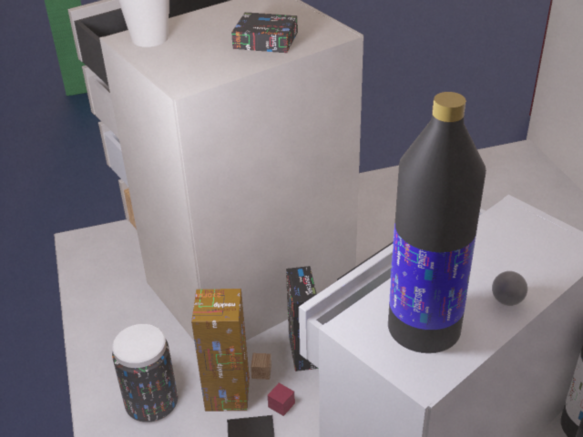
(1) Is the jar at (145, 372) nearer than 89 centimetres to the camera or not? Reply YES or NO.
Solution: NO.
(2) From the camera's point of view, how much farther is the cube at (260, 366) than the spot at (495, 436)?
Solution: 23.5 centimetres.
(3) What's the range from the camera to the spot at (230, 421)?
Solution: 123.5 centimetres.
